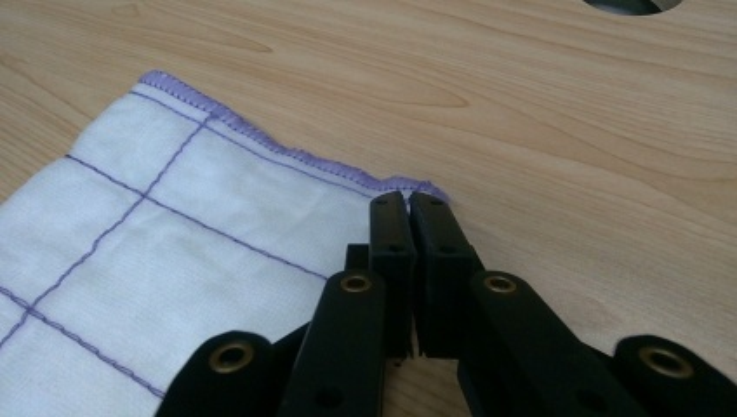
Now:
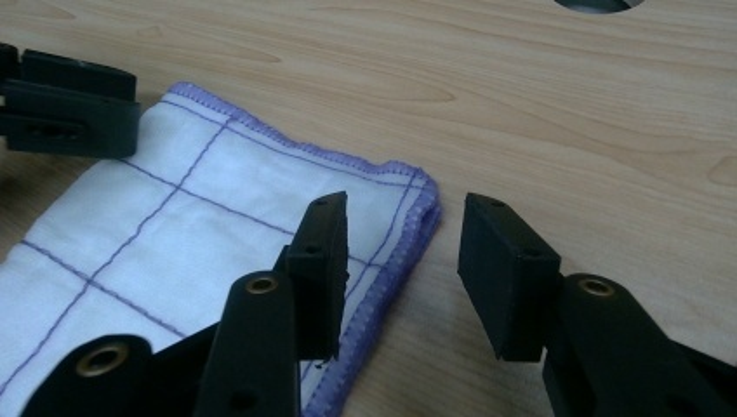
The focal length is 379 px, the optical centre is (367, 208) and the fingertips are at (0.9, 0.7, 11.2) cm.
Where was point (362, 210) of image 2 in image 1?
[361, 233]
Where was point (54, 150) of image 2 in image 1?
out of view
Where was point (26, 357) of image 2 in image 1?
out of view
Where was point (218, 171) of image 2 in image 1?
[193, 178]
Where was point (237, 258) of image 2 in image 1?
[211, 286]
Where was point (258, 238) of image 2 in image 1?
[237, 263]
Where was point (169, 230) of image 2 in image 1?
[131, 248]
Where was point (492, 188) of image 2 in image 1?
[510, 213]
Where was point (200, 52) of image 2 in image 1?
[181, 37]
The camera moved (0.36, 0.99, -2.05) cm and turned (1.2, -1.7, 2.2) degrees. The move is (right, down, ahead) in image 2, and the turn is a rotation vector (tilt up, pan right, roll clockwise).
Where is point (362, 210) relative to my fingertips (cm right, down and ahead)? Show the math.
Same point in image 1: (361, 233)
Lens distortion: small
With the camera's turn undone = (361, 233) rotated by (-1.2, 1.7, -2.2) degrees = (373, 241)
Disparity in y = 241 - 210 = 31 px
Pixels from centre = 241 - 208 = 33 px
Depth = (focal length * move down - pixels from centre * move ahead) / disparity = (379 * 0.99 - 33 * (-2.05)) / 31 = (375.21 - (-67.65)) / 31 = 442.86 / 31 = 14.3 cm
Right of the camera = (x - centre x) * depth / focal length = (362 - 367) * 14.3 / 379 = -0.2 cm
Down from the camera = (y - centre y) * depth / focal length = (210 - 208) * 14.3 / 379 = 0.1 cm
Offset = (right, down, depth) - fingertips = (-0.2, 0.1, 14.3) - (0.9, 0.7, 11.2) = (-1.1, -0.6, 3.1) cm
Would the fingertips close on that exact spot? no
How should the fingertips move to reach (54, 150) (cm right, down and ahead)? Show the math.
Same point in image 1: out of view, so can't triangulate
Depth by eye ≈ 14.5 cm
Right of the camera = (x - centre x) * depth / focal length = (54 - 367) * 14.5 / 379 = -12.0 cm
Down from the camera = (y - centre y) * depth / focal length = (150 - 208) * 14.5 / 379 = -2.2 cm
Offset = (right, down, depth) - fingertips = (-12.0, -2.2, 14.5) - (0.9, 0.7, 11.2) = (-12.9, -2.9, 3.3) cm
Would the fingertips close on that exact spot? no
